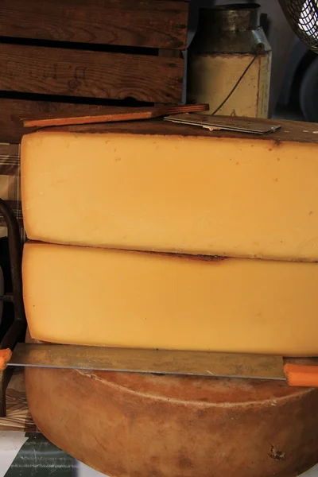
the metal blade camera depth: 1.24 metres.
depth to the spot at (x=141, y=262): 1.23 metres.
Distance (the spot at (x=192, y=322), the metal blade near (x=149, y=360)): 0.08 metres.
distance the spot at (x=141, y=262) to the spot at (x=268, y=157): 0.22 metres.
